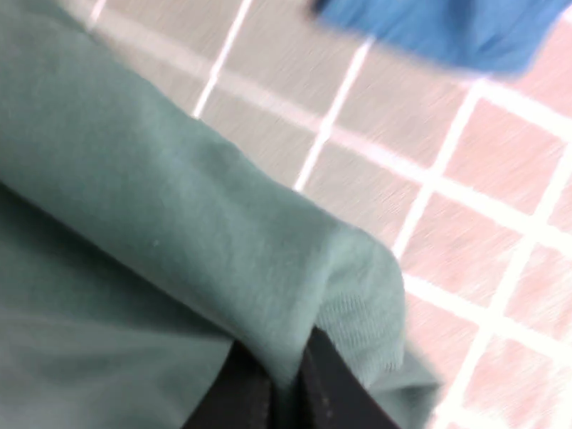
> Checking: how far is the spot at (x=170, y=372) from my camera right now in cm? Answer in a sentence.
The camera depth at the spot at (x=170, y=372) is 22.5 cm.
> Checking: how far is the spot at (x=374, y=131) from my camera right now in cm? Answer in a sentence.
The camera depth at the spot at (x=374, y=131) is 24.4 cm.
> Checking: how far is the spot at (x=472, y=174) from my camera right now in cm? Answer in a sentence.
The camera depth at the spot at (x=472, y=174) is 25.2 cm.
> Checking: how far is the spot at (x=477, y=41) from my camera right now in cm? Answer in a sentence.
The camera depth at the spot at (x=477, y=41) is 23.8 cm.
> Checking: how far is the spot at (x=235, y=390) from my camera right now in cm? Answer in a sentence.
The camera depth at the spot at (x=235, y=390) is 9.0 cm.
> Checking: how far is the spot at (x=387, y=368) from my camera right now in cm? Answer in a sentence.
The camera depth at the spot at (x=387, y=368) is 25.0 cm.
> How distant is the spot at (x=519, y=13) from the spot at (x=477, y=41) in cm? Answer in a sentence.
Between the spot at (x=477, y=41) and the spot at (x=519, y=13), the distance is 1.8 cm.
